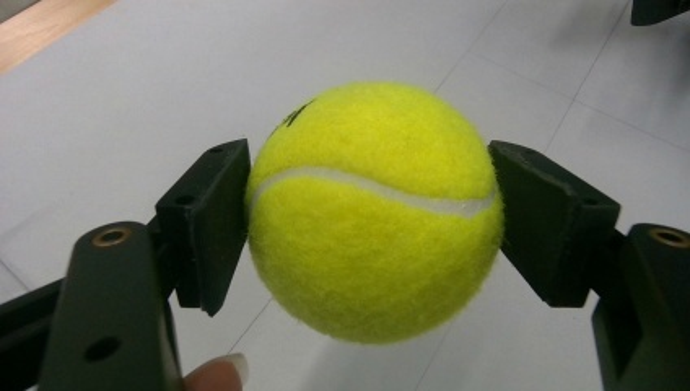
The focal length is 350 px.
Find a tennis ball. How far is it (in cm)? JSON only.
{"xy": [375, 210], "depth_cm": 7.6}
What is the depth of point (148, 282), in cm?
6.3
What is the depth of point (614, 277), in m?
0.073
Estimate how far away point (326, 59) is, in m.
0.296
